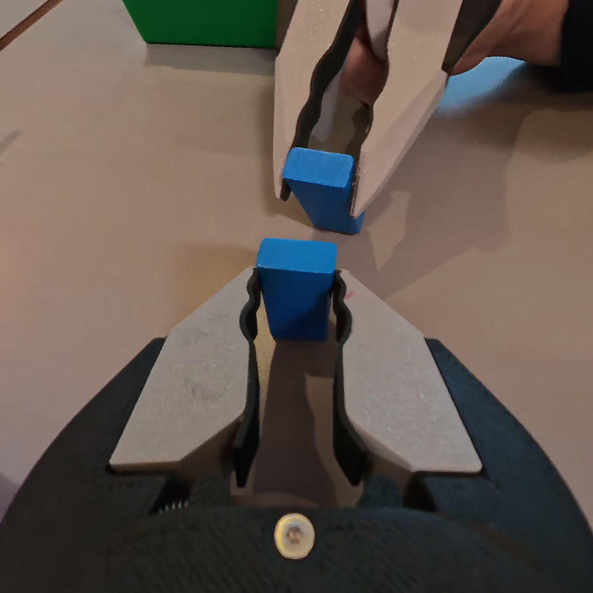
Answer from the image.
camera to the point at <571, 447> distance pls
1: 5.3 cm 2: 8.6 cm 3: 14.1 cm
3
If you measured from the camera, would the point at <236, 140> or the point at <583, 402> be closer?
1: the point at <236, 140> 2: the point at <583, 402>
2
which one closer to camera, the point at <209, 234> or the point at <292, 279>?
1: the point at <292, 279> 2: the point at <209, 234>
1
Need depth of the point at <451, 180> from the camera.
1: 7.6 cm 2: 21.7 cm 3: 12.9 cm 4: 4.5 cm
2
